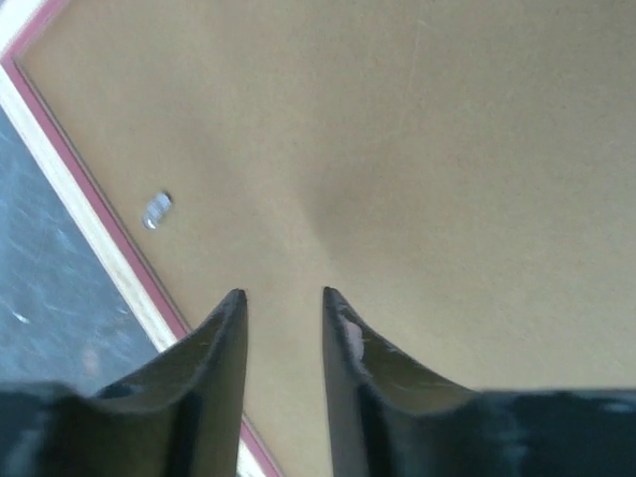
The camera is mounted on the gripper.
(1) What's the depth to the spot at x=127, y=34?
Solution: About 20.1 cm.
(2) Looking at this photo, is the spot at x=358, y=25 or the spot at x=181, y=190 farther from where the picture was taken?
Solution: The spot at x=181, y=190.
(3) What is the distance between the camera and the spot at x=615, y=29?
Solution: About 14.8 cm.
